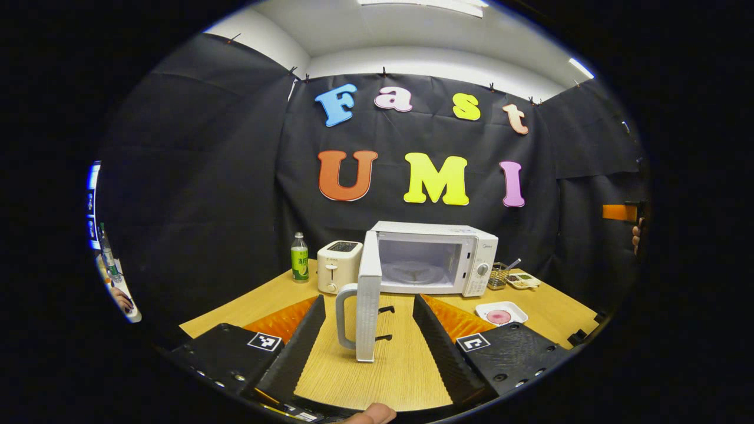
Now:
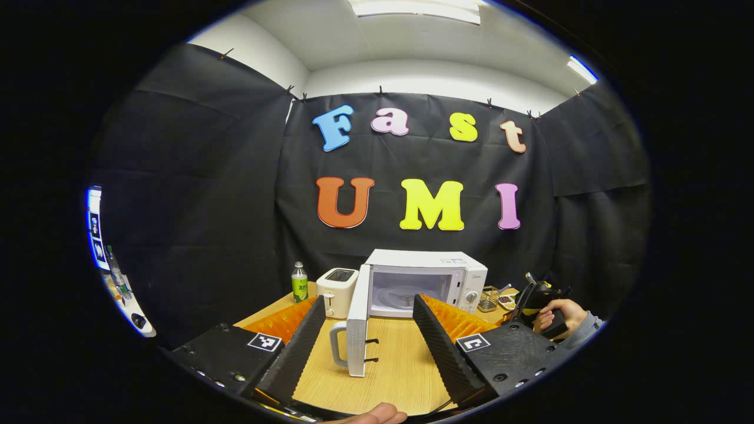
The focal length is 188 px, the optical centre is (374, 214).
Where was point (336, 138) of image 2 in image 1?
[338, 114]
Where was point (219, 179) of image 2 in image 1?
[219, 153]
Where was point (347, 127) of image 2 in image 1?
[350, 104]
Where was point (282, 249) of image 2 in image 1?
[281, 224]
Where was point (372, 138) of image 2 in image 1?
[375, 114]
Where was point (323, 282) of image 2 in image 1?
[325, 253]
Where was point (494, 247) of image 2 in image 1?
[499, 224]
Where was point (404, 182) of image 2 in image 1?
[408, 156]
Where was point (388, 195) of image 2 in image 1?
[392, 168]
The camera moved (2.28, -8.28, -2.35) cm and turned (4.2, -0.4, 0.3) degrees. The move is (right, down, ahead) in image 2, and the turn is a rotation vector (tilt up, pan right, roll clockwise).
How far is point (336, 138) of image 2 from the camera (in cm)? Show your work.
In image 1: (338, 114)
Lens distortion: too large to triangulate
Depth ≈ 101.3 cm
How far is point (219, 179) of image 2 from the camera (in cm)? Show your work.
In image 1: (219, 153)
Lens distortion: too large to triangulate
Depth ≈ 64.4 cm
